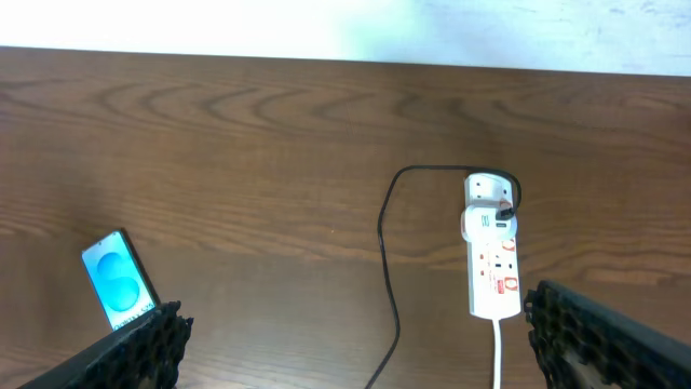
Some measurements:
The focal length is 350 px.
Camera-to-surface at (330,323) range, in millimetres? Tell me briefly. I'd estimate 496 millimeters.
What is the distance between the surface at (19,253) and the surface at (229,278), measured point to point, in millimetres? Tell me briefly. It's about 340 millimeters.
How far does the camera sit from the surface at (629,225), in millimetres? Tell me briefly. Close to 519 millimeters.
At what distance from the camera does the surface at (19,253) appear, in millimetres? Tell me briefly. The depth is 545 millimeters.
